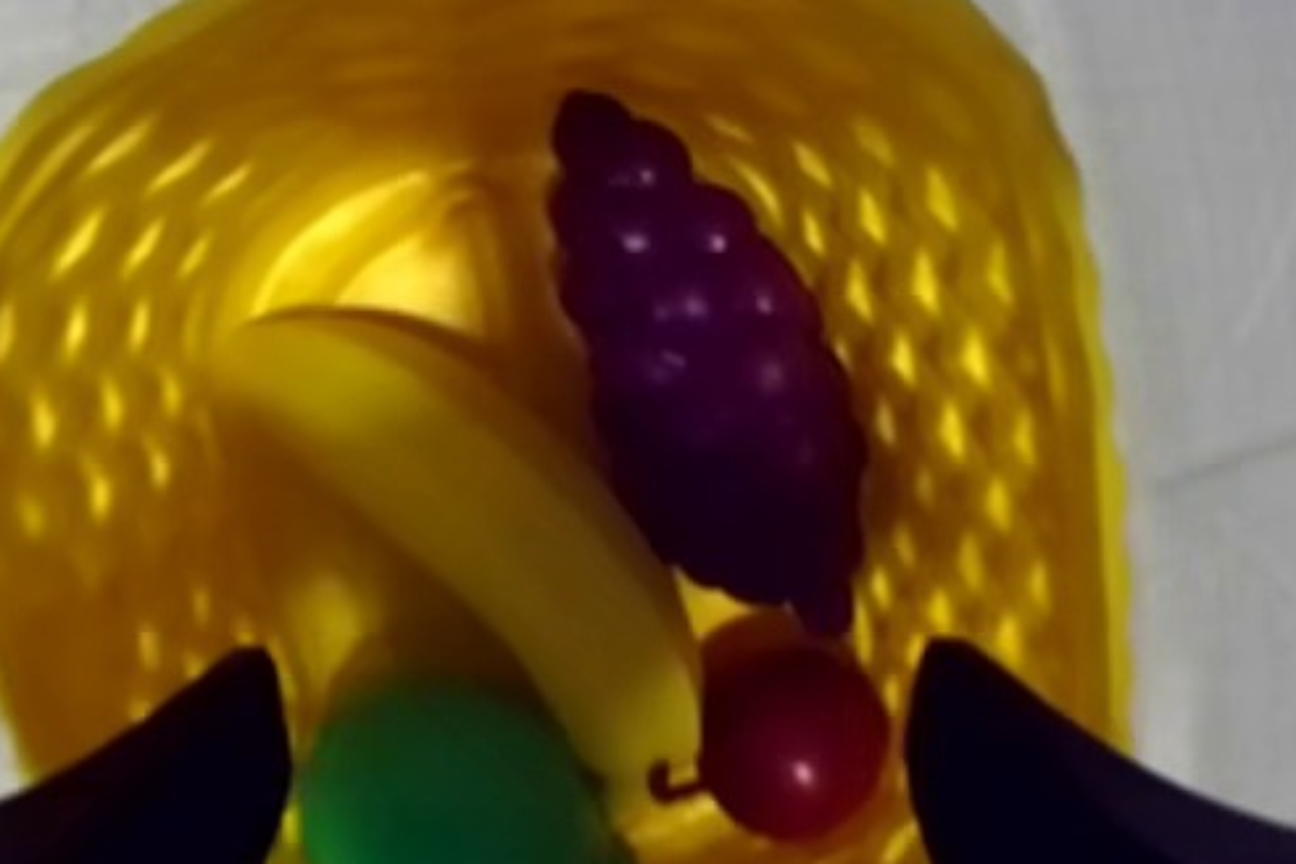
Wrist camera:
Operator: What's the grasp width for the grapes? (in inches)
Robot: 1.9 in
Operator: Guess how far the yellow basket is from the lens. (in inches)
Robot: 5.8 in
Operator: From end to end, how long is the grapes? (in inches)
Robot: 4.1 in
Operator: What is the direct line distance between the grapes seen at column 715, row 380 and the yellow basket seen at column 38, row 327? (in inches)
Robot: 4.8 in
